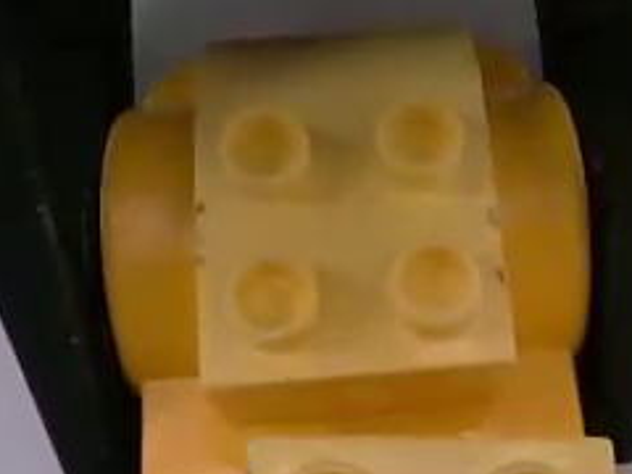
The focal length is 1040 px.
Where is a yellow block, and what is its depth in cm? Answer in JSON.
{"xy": [354, 206], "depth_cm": 10.9}
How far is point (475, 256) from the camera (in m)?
0.107
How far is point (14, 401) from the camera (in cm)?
14.3
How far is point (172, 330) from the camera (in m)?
0.111
